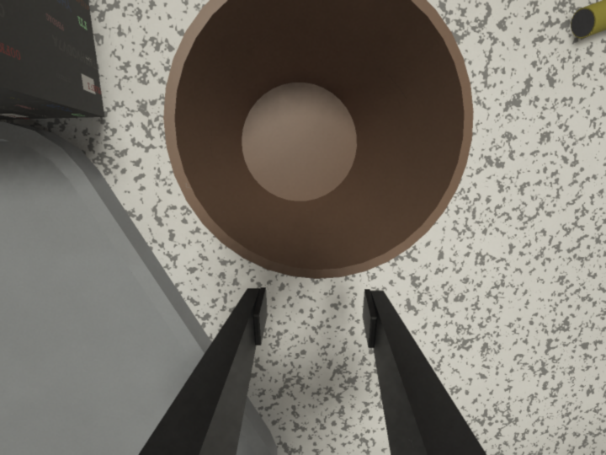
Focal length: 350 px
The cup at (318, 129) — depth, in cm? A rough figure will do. 18 centimeters
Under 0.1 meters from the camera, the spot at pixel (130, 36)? No
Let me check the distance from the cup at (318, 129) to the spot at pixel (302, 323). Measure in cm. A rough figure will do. 11 centimeters
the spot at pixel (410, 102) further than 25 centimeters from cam No
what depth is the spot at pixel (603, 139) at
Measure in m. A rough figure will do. 0.20 meters
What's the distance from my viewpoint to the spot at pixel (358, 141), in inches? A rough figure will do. 7 inches
